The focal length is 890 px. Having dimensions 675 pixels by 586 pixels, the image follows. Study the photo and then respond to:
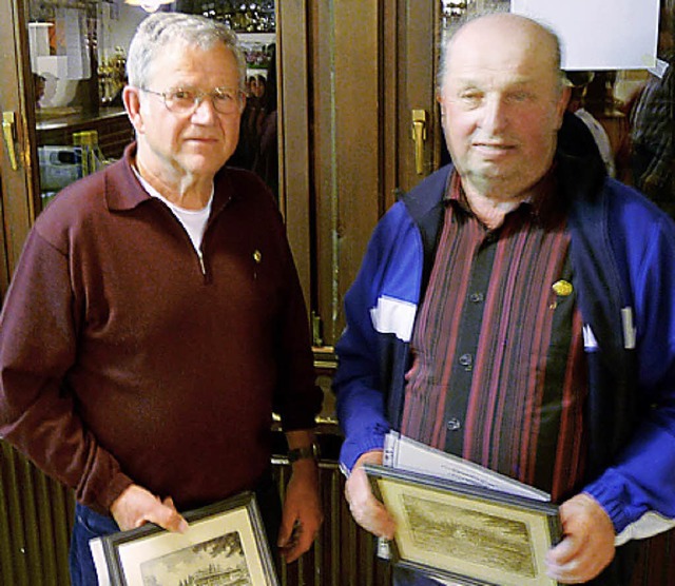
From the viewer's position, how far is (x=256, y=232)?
1558mm

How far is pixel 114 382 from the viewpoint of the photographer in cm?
142

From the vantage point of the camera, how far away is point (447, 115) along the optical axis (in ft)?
4.48

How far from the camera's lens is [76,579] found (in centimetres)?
160

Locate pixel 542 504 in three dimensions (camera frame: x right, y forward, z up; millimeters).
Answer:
(282, 1222, -291)

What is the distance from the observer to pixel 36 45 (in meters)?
2.05

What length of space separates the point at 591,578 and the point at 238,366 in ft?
2.09

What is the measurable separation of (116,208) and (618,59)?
1034mm

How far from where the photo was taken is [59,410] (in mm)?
1406

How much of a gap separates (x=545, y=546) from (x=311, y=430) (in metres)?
0.55

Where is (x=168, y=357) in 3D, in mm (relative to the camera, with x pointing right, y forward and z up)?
(-270, 1418, -104)

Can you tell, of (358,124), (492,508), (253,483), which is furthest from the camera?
(358,124)

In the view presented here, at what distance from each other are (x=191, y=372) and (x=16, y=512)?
1187 mm

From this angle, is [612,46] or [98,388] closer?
[98,388]

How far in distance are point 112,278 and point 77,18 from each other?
0.94 m

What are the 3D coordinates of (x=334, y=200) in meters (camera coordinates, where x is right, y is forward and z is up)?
(-0.01, 1.96, 0.20)

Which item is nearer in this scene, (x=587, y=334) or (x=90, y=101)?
(x=587, y=334)

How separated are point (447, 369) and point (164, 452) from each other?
0.48 meters

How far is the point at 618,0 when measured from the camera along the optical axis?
1.73m

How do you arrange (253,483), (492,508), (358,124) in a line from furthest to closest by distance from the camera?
(358,124)
(253,483)
(492,508)

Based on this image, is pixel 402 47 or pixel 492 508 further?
pixel 402 47

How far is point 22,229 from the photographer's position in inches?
83.6

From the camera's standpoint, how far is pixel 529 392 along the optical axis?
4.35ft
